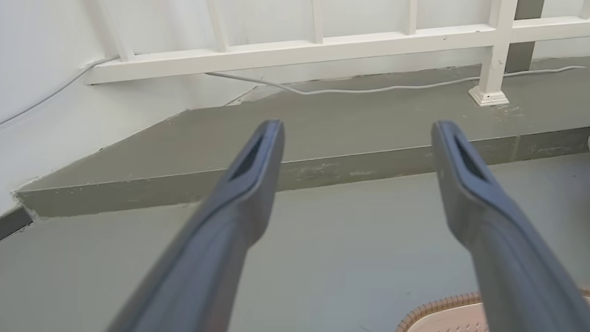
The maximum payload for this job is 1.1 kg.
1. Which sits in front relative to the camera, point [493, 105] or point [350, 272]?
Point [350, 272], by the look of it.
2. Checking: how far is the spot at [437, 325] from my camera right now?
436mm from the camera.
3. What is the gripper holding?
Nothing; it's empty.
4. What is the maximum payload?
The maximum payload is 1.1 kg.
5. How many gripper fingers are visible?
Two fingers.
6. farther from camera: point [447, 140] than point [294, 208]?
No.
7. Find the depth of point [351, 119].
The camera is 817mm from point [351, 119].
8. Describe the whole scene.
A gripper is open above a smooth grey floor with a raised grey ledge along the wall. A white railing stands over the ledge, and a thin pale cable runs behind it. Part of a pinkish object with a brown ribbed rim shows at the bottom edge.
